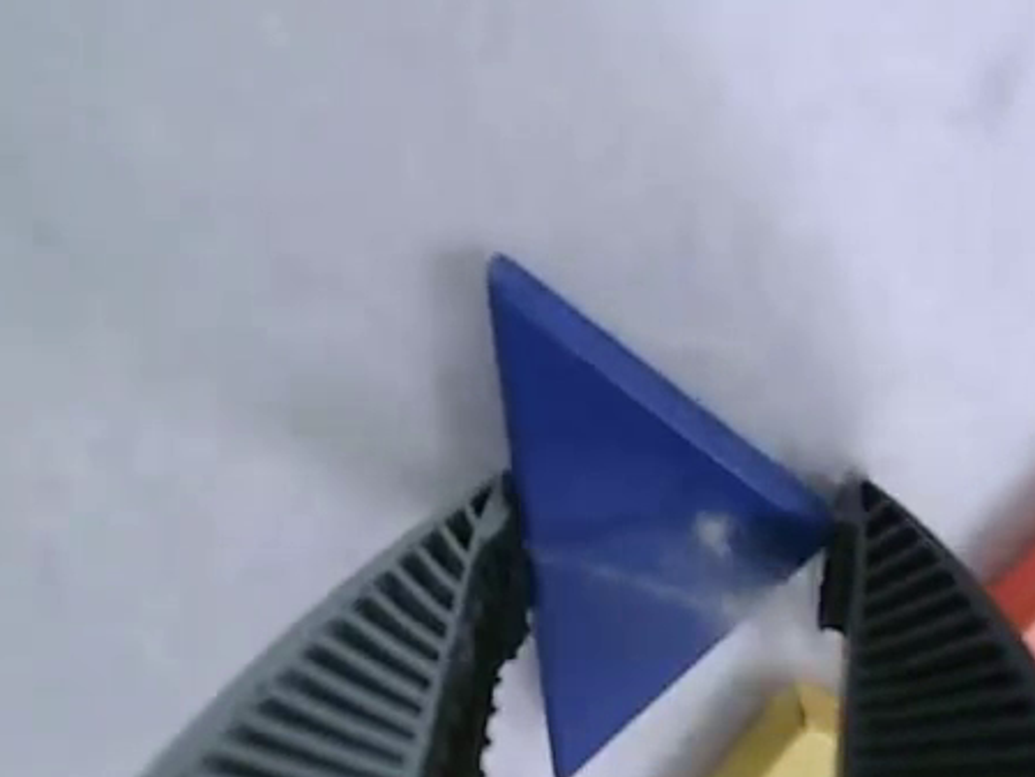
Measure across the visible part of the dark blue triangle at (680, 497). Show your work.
True size ≈ 3.0 cm
Edge pixels: (523, 519), (797, 481)
Size in pixels = √((797 − 523)² + (519 − 481)²) = 277 px
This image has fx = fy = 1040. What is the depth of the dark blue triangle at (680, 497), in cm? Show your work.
Distance from the camera = focal length × true size / size in pixels = 1040 × 3.0 / 277 = 11.3 cm
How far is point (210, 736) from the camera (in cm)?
8.4
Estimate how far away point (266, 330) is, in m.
0.112
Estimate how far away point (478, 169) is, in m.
0.105
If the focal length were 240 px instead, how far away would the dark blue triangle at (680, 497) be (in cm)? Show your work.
Distance from the camera = focal length × true size / size in pixels = 240 × 3.0 / 277 = 2.6 cm
